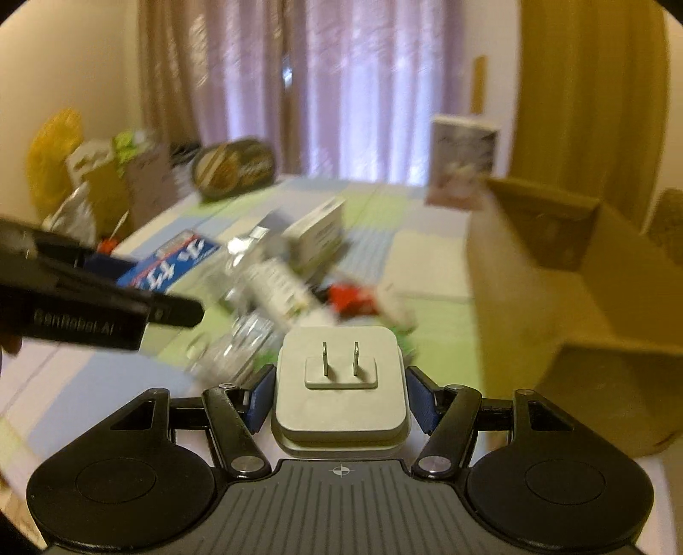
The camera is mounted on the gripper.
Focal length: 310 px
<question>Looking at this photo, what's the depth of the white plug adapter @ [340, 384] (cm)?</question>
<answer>10.7 cm</answer>
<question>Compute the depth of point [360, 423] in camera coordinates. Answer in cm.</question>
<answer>9.5 cm</answer>
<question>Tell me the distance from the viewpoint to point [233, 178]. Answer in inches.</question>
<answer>24.9 in</answer>
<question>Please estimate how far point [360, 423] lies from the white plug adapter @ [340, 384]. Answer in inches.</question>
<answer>0.7 in</answer>
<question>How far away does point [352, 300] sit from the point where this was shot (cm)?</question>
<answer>32.7 cm</answer>
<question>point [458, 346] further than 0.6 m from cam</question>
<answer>Nope</answer>
